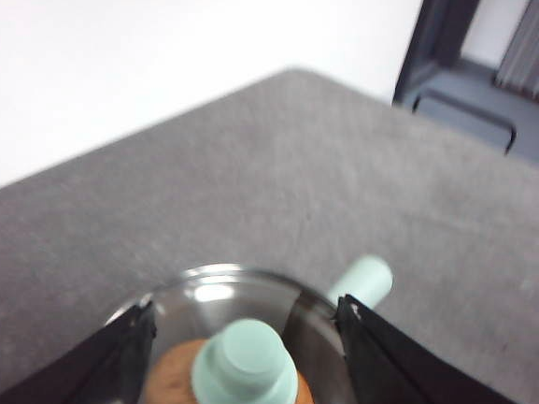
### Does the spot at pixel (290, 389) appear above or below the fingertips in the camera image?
below

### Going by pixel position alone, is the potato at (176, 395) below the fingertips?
yes

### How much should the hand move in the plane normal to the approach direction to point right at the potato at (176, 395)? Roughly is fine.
4 cm to the left, 10 cm down

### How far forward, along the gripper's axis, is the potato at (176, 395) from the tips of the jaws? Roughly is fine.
around 7 cm

